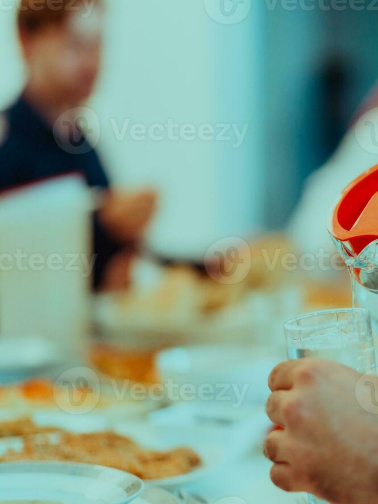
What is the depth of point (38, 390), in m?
1.965
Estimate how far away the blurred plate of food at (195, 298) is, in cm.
250.7
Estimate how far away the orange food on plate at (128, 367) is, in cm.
220.1
